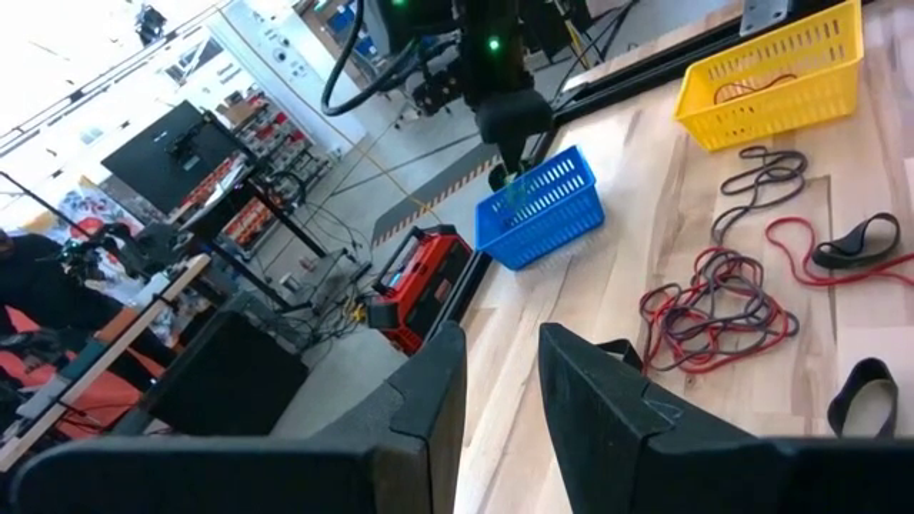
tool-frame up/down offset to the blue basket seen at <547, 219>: Down by 7.4 centimetres
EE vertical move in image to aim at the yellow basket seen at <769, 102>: Up
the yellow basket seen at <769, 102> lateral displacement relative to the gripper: Right by 27.0 centimetres
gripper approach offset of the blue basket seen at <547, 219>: 39.5 centimetres
